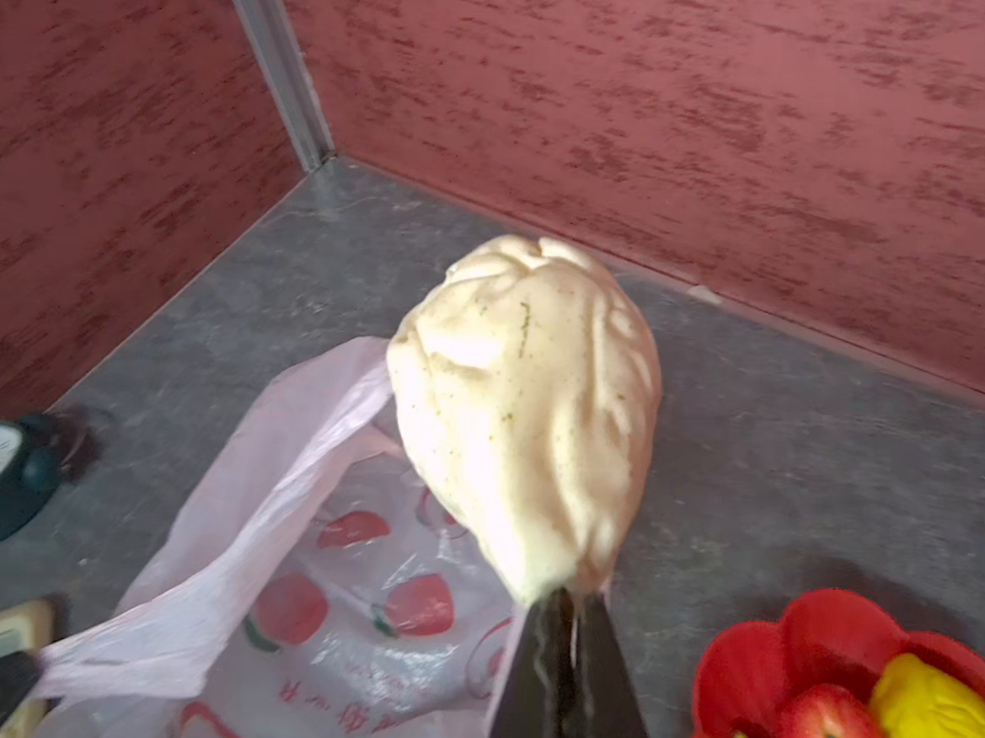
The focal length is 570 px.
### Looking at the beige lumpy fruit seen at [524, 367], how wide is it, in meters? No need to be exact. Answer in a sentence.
Width-wise, the beige lumpy fruit seen at [524, 367] comes in at 0.05m.

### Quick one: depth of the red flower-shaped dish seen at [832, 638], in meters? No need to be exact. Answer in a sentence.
Along the camera's viewing axis, the red flower-shaped dish seen at [832, 638] is 0.41m out.

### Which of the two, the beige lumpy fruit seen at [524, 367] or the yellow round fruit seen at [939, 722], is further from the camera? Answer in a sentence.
Measured from the camera, the farther of the beige lumpy fruit seen at [524, 367] and the yellow round fruit seen at [939, 722] is the yellow round fruit.

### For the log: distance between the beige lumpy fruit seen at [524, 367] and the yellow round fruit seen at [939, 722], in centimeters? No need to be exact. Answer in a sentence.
Measured in 3D, the distance from the beige lumpy fruit seen at [524, 367] to the yellow round fruit seen at [939, 722] is 40cm.

